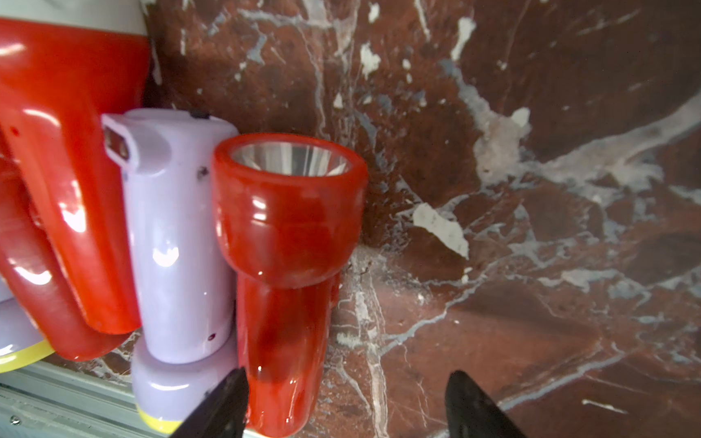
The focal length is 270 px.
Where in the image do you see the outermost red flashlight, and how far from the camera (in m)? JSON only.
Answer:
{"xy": [289, 233], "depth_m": 0.071}

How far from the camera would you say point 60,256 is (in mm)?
100

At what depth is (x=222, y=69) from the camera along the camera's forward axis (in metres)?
0.101

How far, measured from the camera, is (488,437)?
0.223ft

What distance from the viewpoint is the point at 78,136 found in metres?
0.082

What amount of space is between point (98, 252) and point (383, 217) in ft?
0.351

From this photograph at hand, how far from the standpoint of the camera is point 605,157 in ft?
0.290

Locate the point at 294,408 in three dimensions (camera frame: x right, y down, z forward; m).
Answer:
(-0.023, 0.073, 0.112)

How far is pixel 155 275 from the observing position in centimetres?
9.4

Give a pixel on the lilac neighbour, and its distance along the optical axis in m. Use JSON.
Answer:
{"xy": [177, 242], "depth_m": 0.090}

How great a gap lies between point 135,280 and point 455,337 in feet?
0.430

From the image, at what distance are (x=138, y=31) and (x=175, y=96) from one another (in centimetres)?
2.4

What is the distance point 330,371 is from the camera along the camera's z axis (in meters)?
0.146

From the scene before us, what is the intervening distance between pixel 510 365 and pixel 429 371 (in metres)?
0.035

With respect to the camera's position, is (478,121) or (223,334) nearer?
(478,121)

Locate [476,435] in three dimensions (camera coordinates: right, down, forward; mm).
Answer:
(34, 55, 74)

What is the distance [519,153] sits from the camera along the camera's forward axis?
0.092 metres

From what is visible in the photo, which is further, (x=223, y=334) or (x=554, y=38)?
(x=223, y=334)

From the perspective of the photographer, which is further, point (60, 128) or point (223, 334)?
point (223, 334)
